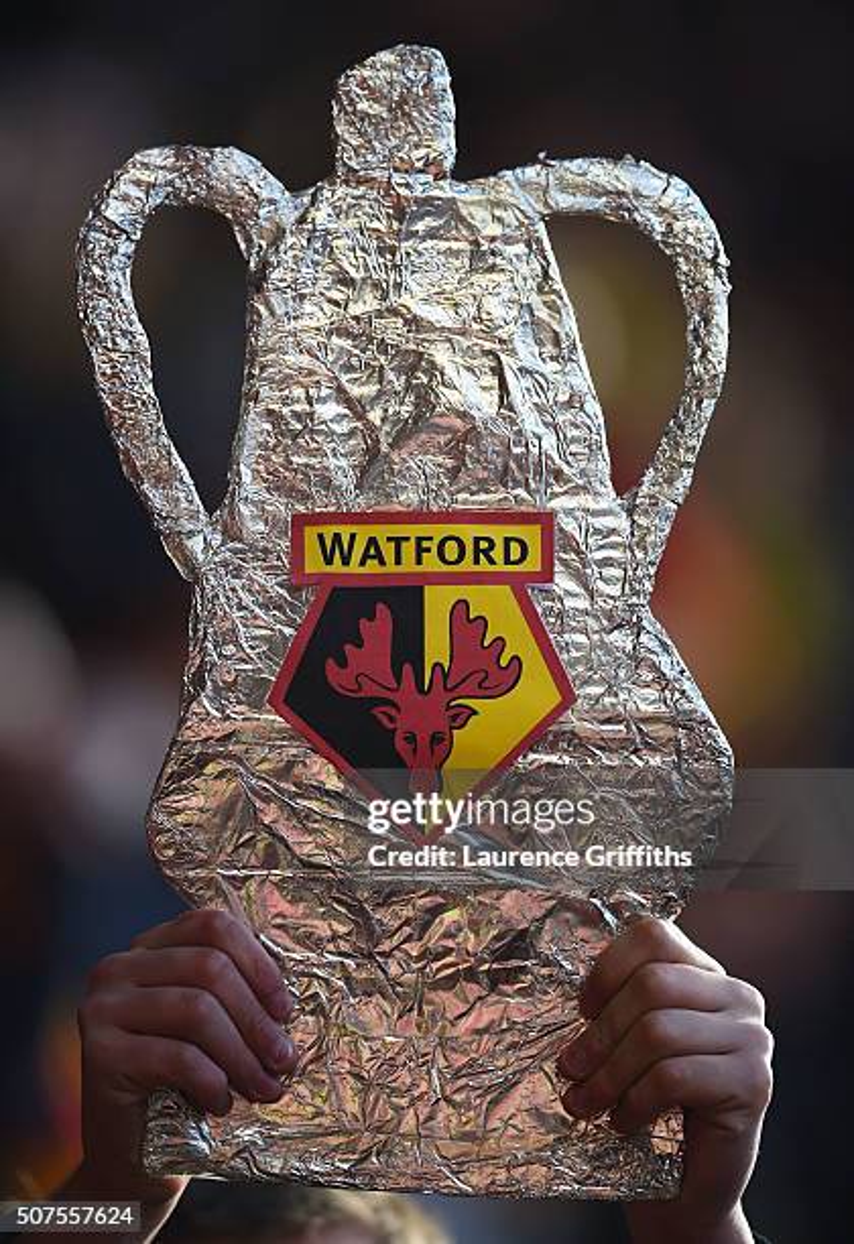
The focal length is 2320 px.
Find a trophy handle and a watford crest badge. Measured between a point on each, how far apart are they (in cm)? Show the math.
Trophy handle: at (700, 303), depth ~ 91.9 cm
Watford crest badge: at (421, 645), depth ~ 91.3 cm
Gap in the image plane ~ 17.5 cm
Depth gap = 91.9 - 91.3 = 0.6 cm
Distance = sqrt(gap in the image plane**2 + depth gap**2) = sqrt(17.5**2 + 0.6**2) = 17.5 cm
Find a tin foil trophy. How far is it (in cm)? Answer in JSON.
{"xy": [421, 641], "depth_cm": 91.3}
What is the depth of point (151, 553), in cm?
94.5
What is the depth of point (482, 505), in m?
0.913
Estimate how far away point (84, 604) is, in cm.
94.8
